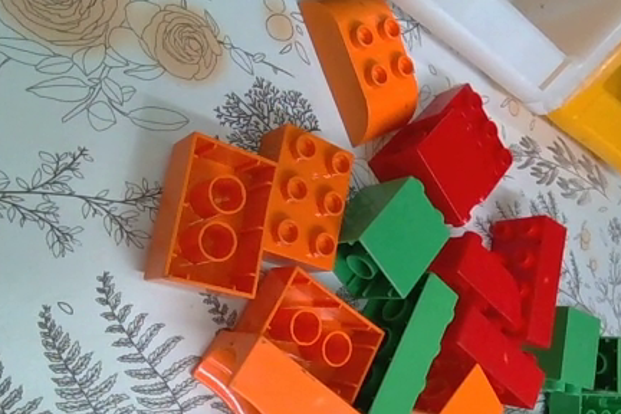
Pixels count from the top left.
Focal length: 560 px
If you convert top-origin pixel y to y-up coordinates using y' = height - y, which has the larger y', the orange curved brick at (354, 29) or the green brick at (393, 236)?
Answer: The orange curved brick.
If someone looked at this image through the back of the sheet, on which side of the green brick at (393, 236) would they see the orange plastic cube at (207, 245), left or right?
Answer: Right.
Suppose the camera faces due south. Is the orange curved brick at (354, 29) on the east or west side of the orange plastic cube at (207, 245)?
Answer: West.
